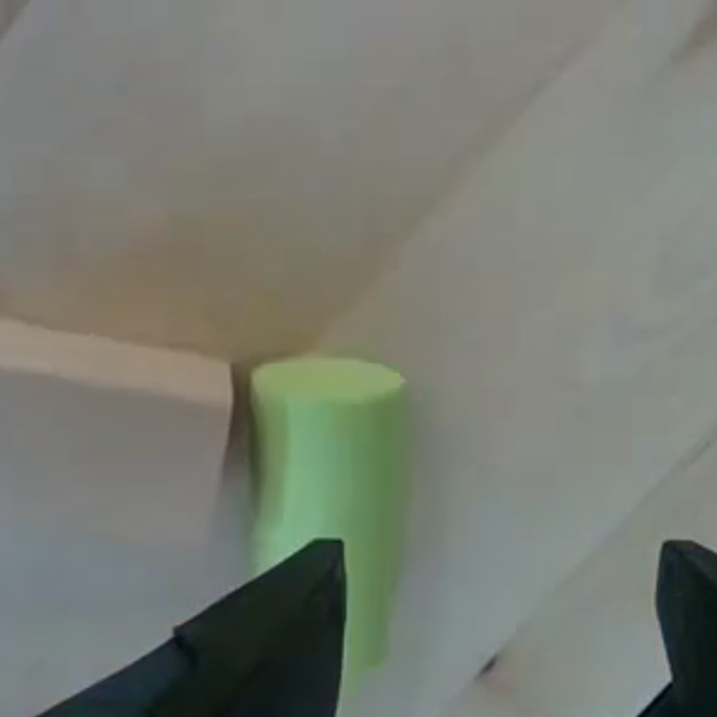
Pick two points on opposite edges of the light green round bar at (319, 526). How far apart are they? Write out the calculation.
Physical span: about 3.0 cm
Edges: (254, 528), (402, 524)
Span in pixels = sqrt((402 - 254)^2 + (528 - 524)^2) = 148 px
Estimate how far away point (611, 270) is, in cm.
18.2
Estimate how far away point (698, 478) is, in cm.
21.0
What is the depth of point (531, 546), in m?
0.204
